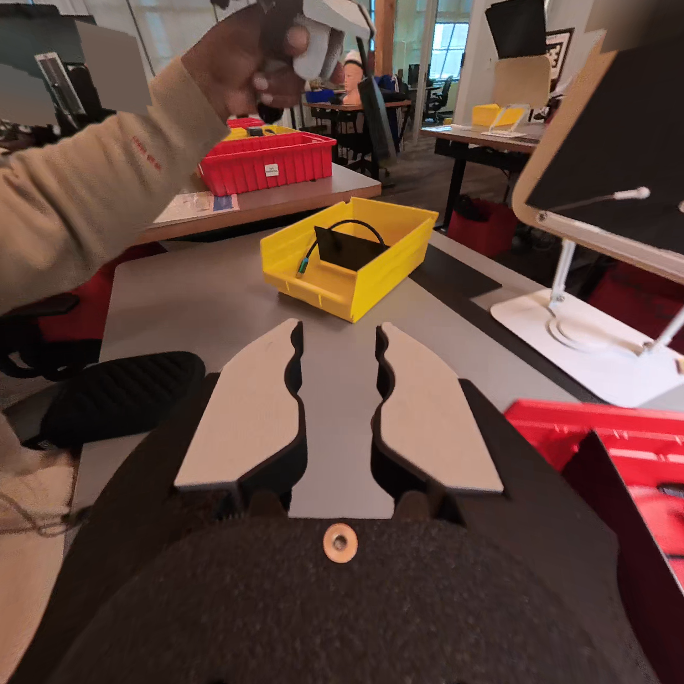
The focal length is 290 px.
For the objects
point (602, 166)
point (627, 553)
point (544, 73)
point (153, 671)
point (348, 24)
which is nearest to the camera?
point (153, 671)

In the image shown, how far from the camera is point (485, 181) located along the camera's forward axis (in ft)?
11.512

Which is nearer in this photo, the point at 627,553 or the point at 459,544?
the point at 459,544

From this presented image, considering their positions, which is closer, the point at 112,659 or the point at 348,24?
the point at 112,659

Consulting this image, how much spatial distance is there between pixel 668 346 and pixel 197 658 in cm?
198.3

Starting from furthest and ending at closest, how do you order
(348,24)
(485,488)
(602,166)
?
(602,166)
(348,24)
(485,488)

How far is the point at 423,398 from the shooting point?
3.37 inches

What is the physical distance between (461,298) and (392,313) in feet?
0.458

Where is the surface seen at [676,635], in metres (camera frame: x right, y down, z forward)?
(0.195, 0.171, 0.167)

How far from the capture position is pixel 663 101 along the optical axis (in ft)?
0.969

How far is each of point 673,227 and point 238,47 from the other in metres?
0.458

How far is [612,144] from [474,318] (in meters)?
0.258

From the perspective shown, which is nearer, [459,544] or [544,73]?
[459,544]

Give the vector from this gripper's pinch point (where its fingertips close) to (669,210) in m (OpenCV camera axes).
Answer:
(0.334, -0.125, 0.148)

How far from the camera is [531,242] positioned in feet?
7.110

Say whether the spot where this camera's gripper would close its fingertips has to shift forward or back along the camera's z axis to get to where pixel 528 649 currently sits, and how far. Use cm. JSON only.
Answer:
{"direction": "back", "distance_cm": 10.5}

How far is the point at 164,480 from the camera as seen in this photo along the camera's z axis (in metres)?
0.062

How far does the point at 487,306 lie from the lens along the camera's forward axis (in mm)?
506

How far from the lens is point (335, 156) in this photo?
391.1 cm

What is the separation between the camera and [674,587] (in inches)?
6.66

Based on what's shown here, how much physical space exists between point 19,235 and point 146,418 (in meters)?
0.229

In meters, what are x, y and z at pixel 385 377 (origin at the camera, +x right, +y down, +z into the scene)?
(0.015, 0.013, 0.101)

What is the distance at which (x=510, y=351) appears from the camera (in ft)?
1.396

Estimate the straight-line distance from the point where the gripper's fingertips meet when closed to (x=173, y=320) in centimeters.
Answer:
47.8

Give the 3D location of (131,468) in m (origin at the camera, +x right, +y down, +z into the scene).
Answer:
(-0.047, 0.028, 0.064)

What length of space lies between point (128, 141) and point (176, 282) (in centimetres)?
34.5

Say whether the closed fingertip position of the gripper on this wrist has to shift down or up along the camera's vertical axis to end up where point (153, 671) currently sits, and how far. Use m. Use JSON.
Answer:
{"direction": "down", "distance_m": 0.050}
